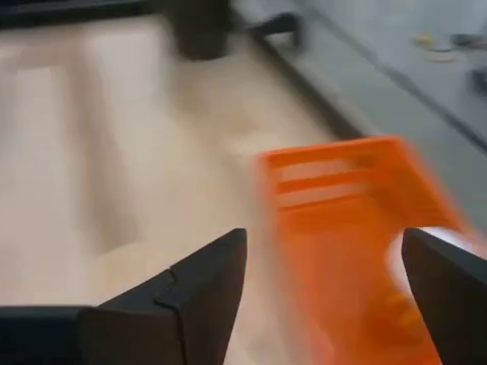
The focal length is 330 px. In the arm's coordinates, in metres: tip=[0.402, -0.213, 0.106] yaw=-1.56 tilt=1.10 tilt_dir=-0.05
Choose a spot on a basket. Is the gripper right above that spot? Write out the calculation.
Basket: pixel (359, 238)
Going straight down, the gripper lands at: (287, 349)
Offset right in the picture ~ 0.052 m
Offset up in the picture ~ 0.077 m
Picture right, in the arm's axes = (cos(yaw), sin(yaw)) = (cos(-1.56), sin(-1.56)) = (0.011, -1.000)
Picture up, in the arm's axes = (-sin(yaw), cos(yaw)) = (1.000, 0.011)
Move = offset right * picture right + offset up * picture up = 0.052 * (0.011, -1.000) + 0.077 * (1.000, 0.011) = (0.078, -0.051) m
New position = tip + move = (0.402, -0.213) + (0.078, -0.051) = (0.480, -0.264) m
Length of the move = sqrt(0.078**2 + (-0.051)**2) = 0.093 m
Lined up (within 0.02 m)? 0.093 >= 0.02, so no
